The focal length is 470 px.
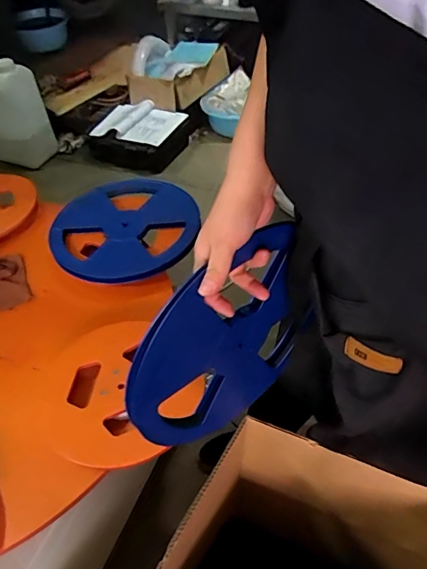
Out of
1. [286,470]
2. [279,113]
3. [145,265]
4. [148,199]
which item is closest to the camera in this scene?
[279,113]

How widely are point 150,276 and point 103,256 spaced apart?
10.2 cm

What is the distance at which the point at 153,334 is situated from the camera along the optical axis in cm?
46.6

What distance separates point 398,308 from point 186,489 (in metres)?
0.977

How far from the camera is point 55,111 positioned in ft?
6.347

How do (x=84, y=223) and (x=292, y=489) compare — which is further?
(x=84, y=223)

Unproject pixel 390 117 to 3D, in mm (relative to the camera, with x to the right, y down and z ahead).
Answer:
(91, -85, 246)

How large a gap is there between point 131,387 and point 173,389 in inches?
2.49

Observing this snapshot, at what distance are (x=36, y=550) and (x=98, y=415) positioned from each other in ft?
0.750

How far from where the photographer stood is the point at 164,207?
1037 millimetres

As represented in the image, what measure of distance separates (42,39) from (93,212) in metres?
1.477

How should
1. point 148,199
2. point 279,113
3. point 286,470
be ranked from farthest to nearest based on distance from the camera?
point 148,199 → point 286,470 → point 279,113

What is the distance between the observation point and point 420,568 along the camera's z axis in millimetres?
711

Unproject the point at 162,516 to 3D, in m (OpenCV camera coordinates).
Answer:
(-0.119, 0.545, 1.073)

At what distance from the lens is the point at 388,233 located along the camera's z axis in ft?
0.912

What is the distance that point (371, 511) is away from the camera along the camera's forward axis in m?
0.712

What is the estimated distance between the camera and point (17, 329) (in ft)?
2.956

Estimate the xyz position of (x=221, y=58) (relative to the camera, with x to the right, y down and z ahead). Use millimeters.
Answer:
(38, -955, 2074)

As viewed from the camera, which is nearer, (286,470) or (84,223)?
(286,470)

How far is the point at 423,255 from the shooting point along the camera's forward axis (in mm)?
261

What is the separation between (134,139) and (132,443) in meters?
1.428

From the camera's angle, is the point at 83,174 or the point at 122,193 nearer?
the point at 122,193

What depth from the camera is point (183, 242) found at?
3.156 ft
